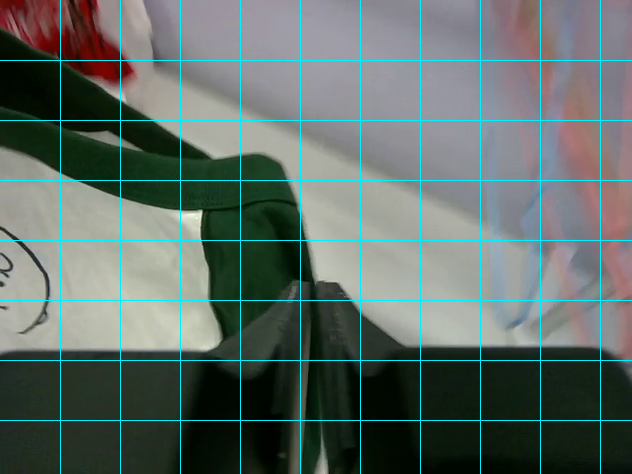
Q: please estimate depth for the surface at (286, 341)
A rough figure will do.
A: around 0.09m
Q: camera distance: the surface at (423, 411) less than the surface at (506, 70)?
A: yep
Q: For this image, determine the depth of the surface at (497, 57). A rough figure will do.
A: around 0.47m
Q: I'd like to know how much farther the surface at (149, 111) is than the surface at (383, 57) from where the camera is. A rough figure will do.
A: around 0.16m
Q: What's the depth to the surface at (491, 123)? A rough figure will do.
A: around 0.54m
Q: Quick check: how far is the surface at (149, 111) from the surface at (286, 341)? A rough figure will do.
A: around 0.73m
